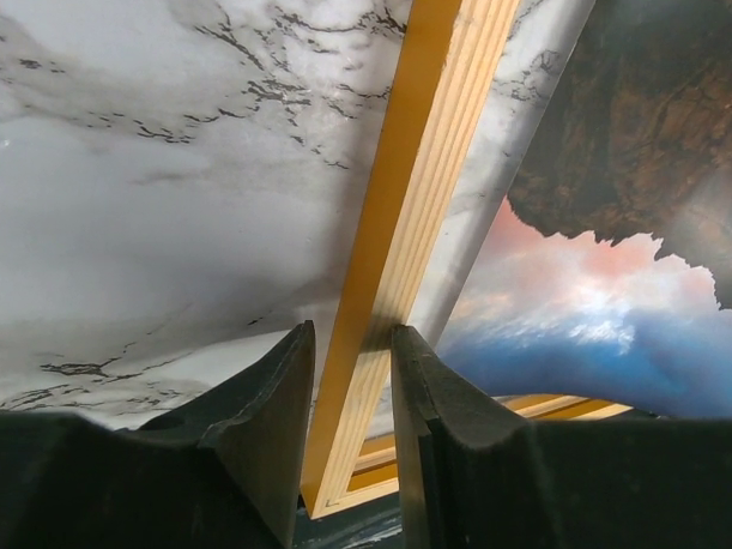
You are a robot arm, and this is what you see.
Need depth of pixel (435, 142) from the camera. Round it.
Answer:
11cm
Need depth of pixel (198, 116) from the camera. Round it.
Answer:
10cm
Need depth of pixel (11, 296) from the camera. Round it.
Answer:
11cm
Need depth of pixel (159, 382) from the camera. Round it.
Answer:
15cm
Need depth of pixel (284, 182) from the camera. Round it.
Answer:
12cm
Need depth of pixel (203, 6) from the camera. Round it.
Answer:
9cm
